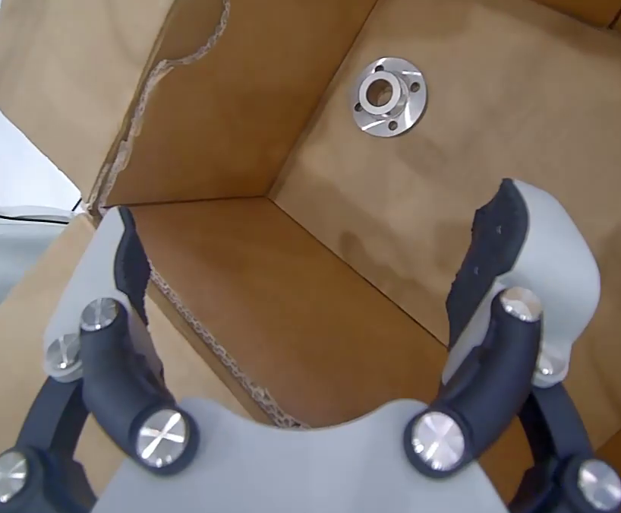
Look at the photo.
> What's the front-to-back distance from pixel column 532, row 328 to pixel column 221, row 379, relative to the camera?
7.8 cm.
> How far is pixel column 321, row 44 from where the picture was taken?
22.8 cm.
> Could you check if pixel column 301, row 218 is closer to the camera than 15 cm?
No.
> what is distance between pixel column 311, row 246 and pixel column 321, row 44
14.7 cm.
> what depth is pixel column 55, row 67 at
17.7 cm.
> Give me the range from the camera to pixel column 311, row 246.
28.3 cm.
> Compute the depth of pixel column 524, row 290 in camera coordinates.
7.9 cm.
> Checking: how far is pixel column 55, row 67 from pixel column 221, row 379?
18.1 cm.
